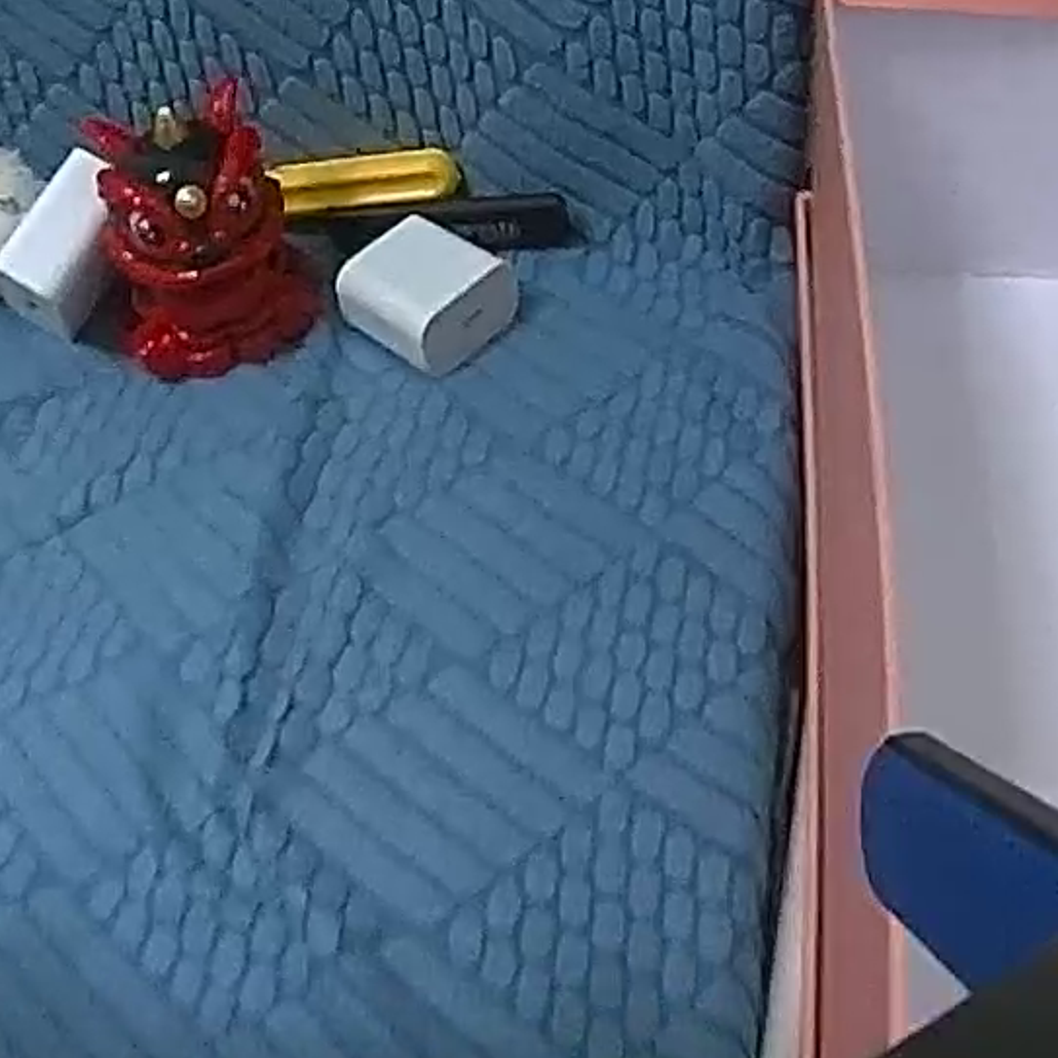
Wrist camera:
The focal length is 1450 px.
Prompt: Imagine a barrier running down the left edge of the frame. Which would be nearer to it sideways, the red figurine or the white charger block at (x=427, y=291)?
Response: The red figurine.

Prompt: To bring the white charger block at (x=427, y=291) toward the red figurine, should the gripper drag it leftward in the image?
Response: Yes.

